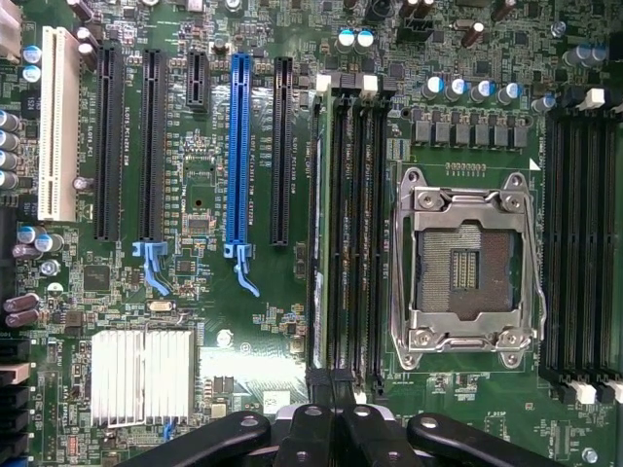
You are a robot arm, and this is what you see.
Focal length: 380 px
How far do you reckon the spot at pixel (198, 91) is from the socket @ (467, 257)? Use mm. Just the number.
157
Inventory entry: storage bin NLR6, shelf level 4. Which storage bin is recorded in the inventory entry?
Storage bin NLR6
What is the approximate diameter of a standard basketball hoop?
A standard basketball hoop is approximately 46 centimetres (18 inches) in diameter.
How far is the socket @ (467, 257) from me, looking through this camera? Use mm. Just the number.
197
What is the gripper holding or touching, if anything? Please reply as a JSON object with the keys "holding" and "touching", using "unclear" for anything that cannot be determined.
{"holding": "unclear", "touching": "unclear"}
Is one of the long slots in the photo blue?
Yes, one of the long slots is blue.
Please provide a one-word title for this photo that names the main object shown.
Motherboard
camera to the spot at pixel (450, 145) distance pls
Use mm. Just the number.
198
